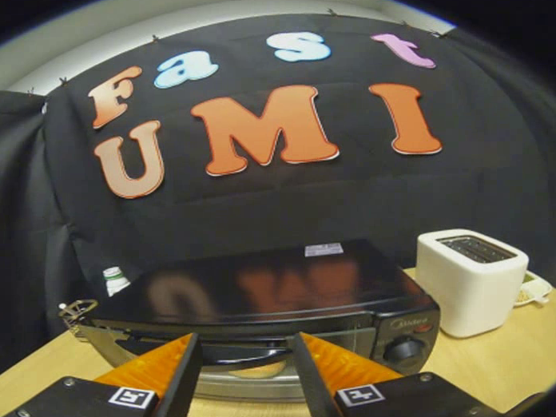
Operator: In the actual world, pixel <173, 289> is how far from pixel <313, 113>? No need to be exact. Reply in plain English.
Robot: Going straight from pixel <173, 289> to pixel <313, 113> covers 24 inches.
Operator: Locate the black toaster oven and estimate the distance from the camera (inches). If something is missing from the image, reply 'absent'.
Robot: <281, 284>, 10 inches
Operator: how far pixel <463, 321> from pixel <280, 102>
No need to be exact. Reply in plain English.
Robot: Pixel <280, 102> lies at a distance from pixel <463, 321> of about 28 inches.
